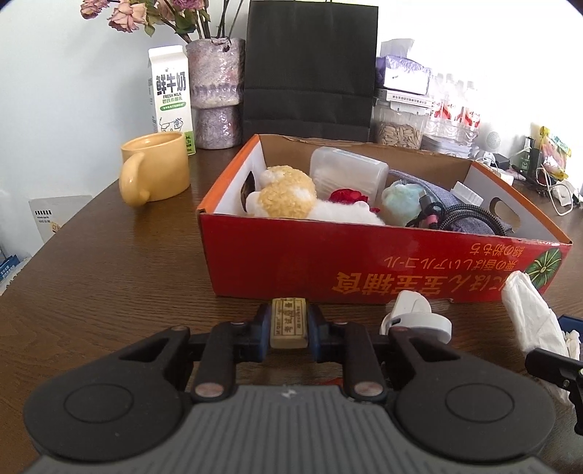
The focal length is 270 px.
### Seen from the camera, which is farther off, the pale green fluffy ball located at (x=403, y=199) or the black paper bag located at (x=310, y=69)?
The black paper bag is further away.

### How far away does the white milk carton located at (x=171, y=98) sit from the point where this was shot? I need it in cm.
The camera is 42.3 cm from the white milk carton located at (x=171, y=98).

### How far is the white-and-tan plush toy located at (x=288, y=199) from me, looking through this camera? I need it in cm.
Roughly 20.6 cm from the viewpoint.

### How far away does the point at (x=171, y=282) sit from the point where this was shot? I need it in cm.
I'd say 20.9 cm.

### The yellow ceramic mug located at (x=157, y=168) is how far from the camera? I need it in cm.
The depth is 30.6 cm.

